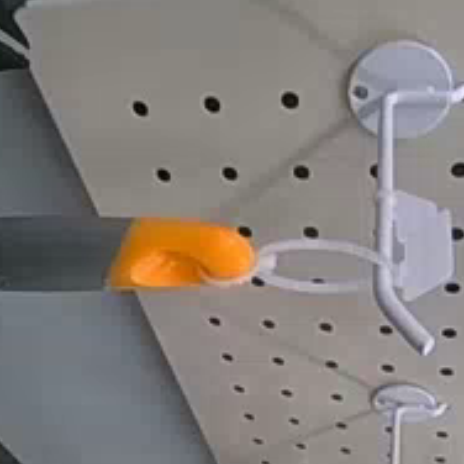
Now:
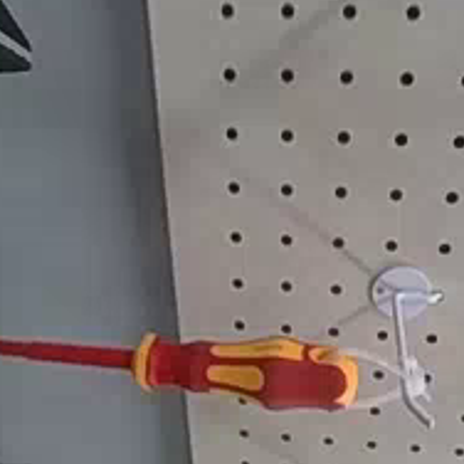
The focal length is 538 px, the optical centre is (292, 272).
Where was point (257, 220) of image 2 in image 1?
[248, 343]
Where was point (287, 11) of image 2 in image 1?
[233, 171]
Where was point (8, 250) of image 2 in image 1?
[32, 332]
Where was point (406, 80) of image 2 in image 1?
hidden
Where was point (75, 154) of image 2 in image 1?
hidden
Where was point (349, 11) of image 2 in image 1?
[305, 169]
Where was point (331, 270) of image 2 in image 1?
[331, 382]
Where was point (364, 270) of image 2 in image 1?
[364, 384]
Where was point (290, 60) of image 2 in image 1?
[247, 216]
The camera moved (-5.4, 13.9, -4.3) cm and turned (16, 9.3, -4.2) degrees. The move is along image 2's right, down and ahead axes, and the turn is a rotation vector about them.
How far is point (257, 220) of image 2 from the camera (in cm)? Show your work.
Match in image 1: (248, 343)
Lens distortion: small
Corrected for the turn = (248, 343) rotated by (-16, -9.3, 4.2) degrees = (139, 504)
Shift in y = 504 - 220 = 284 px
Pixels from centre = 504 - 272 = 232 px
Depth = (focal length × move down - pixels from centre × move ahead) / shift = (538 × 13.9 - 232 × (-4.3)) / 284 = (7478.2 - (-997.6)) / 284 = 8475.8 / 284 = 29.8 cm
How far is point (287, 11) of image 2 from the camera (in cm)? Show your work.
Match in image 1: (233, 171)
Lens distortion: small
Corrected for the turn = (233, 171) rotated by (-16, -9.3, 4.2) degrees = (145, 315)
Shift in y = 315 - 11 = 304 px
Pixels from centre = 315 - 272 = 43 px
Depth = (focal length × move down - pixels from centre × move ahead) / shift = (538 × 13.9 - 43 × (-4.3)) / 304 = (7478.2 - (-184.9)) / 304 = 7663.1 / 304 = 25.2 cm
